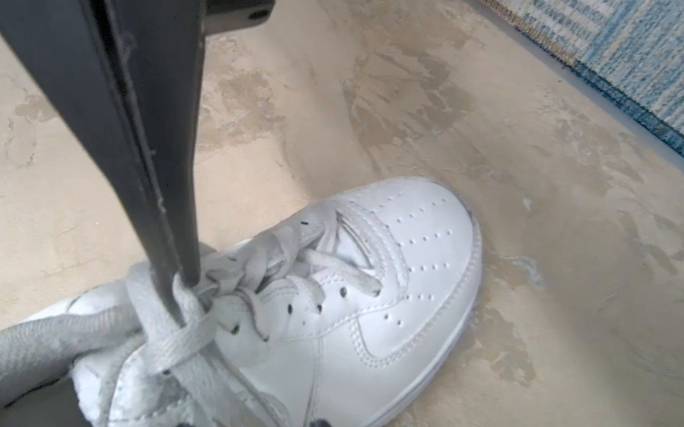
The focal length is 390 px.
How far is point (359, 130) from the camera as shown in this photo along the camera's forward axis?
1.016 feet

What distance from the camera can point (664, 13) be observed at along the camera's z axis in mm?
349

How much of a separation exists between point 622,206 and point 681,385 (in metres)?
0.105

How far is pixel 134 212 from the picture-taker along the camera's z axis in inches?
3.56

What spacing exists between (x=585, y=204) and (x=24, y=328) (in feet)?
1.047

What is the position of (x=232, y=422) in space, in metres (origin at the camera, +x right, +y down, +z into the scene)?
(-0.033, 0.058, 0.109)

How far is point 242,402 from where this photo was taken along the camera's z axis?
4.47 inches

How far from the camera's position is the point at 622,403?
8.99 inches

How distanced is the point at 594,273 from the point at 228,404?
0.781 ft

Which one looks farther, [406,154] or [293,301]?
[406,154]

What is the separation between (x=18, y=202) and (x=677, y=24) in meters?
0.483

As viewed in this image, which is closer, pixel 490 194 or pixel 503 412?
pixel 503 412

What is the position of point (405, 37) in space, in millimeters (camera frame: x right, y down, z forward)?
(51, -148, 381)

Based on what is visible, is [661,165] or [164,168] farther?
[661,165]

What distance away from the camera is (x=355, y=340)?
162 mm

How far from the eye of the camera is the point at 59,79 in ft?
0.238

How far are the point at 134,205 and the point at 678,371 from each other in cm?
27.7

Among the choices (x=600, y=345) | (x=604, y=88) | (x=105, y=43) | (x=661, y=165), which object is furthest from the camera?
(x=604, y=88)

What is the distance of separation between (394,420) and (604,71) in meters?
0.336

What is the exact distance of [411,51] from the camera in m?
0.371

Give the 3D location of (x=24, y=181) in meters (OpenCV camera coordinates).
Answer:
(-0.230, -0.023, 0.240)

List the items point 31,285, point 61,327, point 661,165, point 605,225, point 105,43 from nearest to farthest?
point 105,43, point 61,327, point 31,285, point 605,225, point 661,165

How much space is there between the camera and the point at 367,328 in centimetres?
16.5
